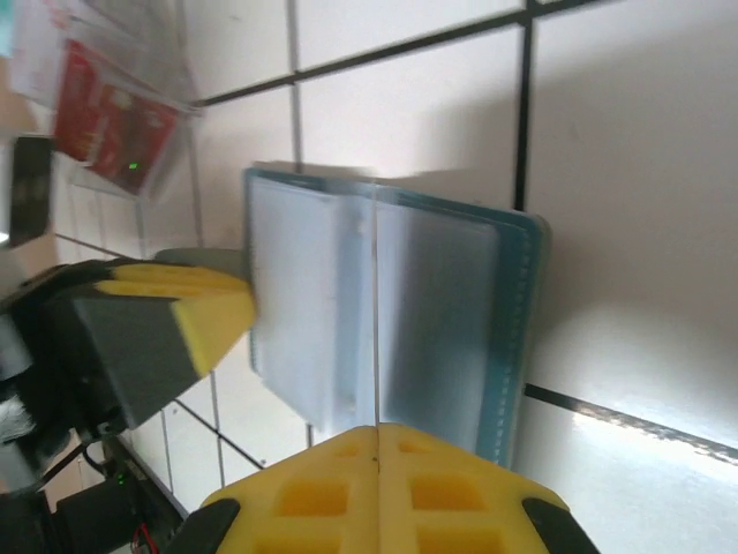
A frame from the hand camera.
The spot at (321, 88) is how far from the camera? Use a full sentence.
The distance between the lens and the spot at (321, 88) is 17.2 cm.
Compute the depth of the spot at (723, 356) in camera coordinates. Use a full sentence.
The spot at (723, 356) is at a depth of 9.6 cm.
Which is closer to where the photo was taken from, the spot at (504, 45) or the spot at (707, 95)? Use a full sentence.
In this photo, of the spot at (504, 45) and the spot at (707, 95), the one closer to the camera is the spot at (707, 95).
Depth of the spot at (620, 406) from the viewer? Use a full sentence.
The camera sees the spot at (620, 406) at a depth of 11.3 cm.
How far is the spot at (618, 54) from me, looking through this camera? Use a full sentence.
The distance from the camera to the spot at (618, 54) is 10.1 cm.
